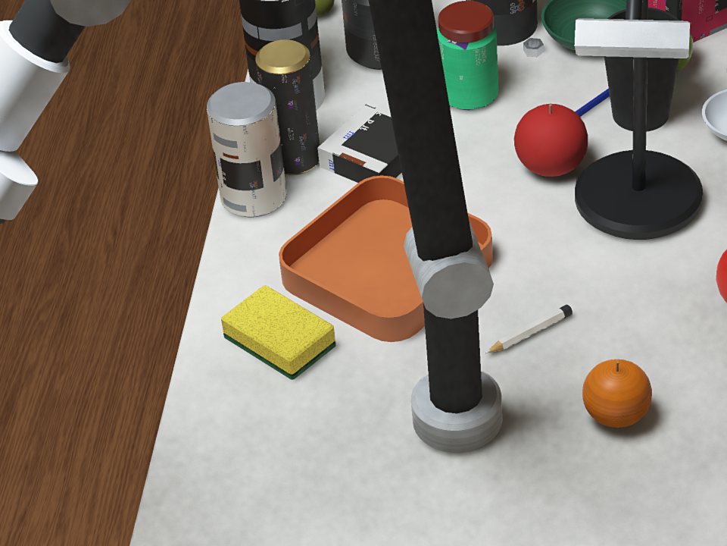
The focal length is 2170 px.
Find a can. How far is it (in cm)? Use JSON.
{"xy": [247, 149], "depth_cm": 206.5}
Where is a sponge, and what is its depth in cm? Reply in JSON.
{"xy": [279, 332], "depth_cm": 196.5}
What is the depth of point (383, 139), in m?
2.160
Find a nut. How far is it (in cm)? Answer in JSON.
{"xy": [533, 47], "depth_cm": 228.2}
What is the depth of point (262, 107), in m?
2.057
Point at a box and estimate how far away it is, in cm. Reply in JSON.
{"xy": [362, 147], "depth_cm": 215.3}
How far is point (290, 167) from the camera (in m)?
2.160
